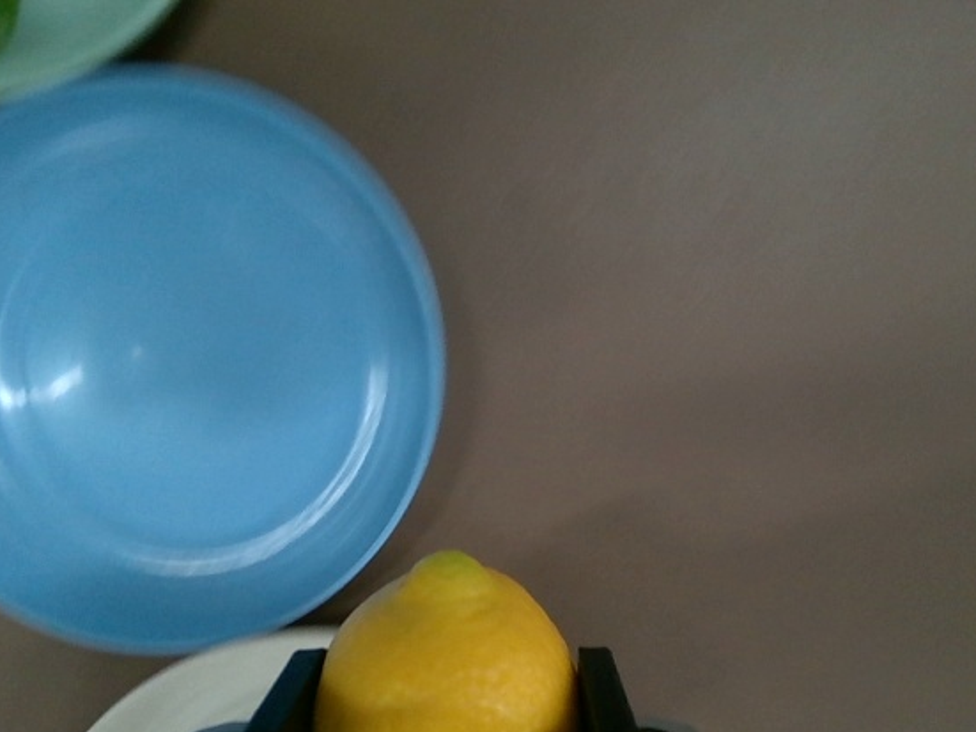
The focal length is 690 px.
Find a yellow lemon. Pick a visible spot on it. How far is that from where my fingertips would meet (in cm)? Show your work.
Where the fingertips would meet: at (451, 677), depth ≈ 16.4 cm
Yellow lemon: at (447, 708), depth ≈ 12.1 cm
Ahead = object depth − fingertip depth = 12.1 − 16.4 = -4.3 cm
Right of the fingertips ≈ 0.2 cm
Down from the fingertips ≈ -1.0 cm
Total distance = √(ahead² + right² + down²) = √((-4.3)² + 0.2² + (-1.0)²) = 4.4 cm
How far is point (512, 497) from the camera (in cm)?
26.2
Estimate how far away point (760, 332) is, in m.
0.261
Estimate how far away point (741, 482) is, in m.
0.265
